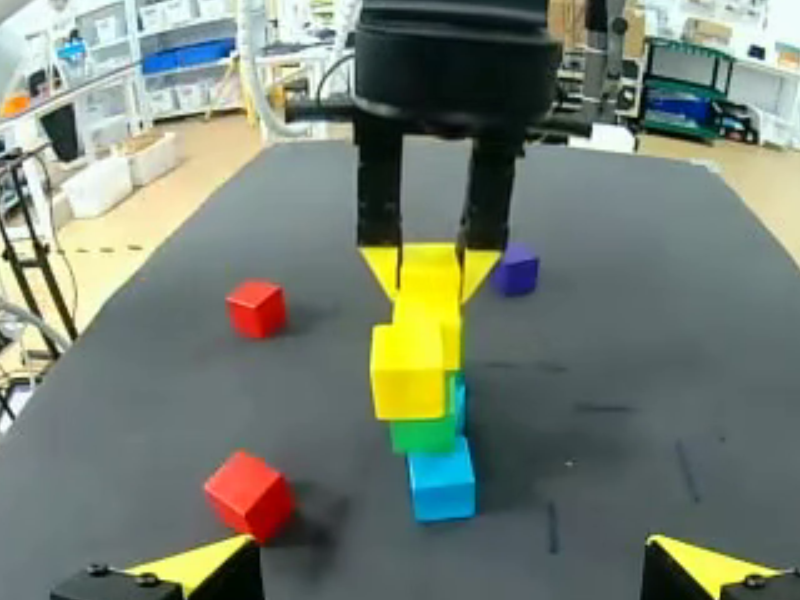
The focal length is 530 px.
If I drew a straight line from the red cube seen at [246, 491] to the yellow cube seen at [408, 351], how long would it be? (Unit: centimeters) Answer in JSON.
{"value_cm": 10.5}
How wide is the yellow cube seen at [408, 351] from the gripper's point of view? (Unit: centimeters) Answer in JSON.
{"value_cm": 2.9}
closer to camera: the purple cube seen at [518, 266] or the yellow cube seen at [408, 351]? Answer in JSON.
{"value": "yellow cube"}
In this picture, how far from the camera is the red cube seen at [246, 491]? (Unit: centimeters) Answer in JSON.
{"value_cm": 22.9}
